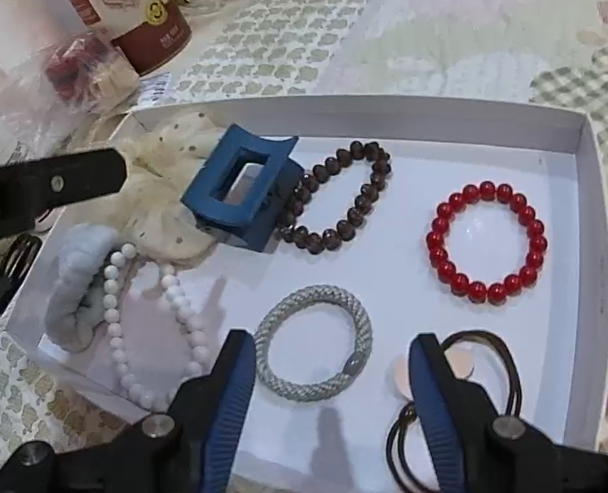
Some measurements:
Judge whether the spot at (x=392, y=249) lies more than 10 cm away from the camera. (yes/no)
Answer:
yes
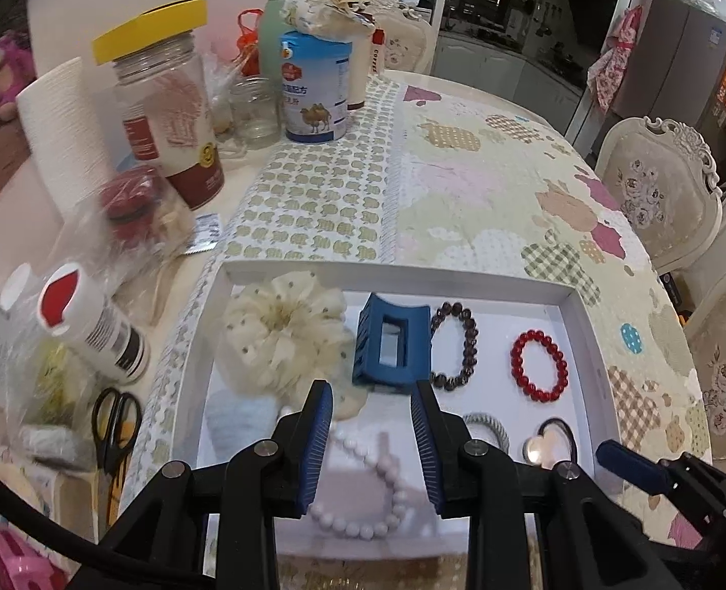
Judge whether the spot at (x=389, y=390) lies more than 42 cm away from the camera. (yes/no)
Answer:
no
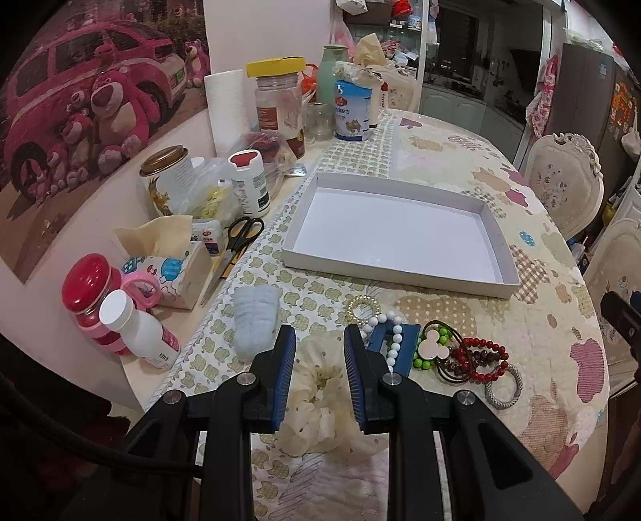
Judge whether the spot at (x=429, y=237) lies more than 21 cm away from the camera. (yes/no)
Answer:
yes
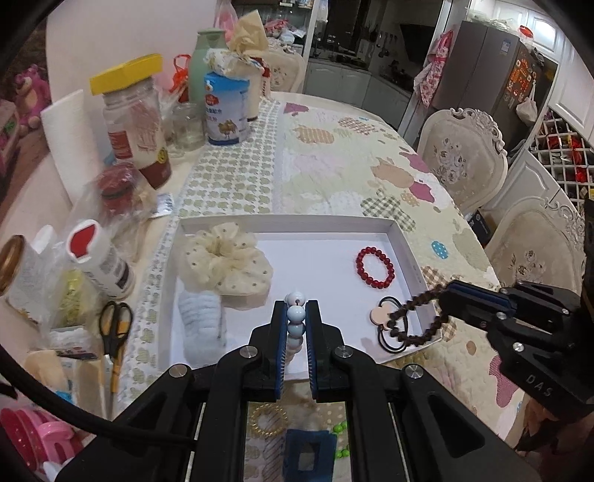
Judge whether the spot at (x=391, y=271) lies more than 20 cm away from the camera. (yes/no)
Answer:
yes
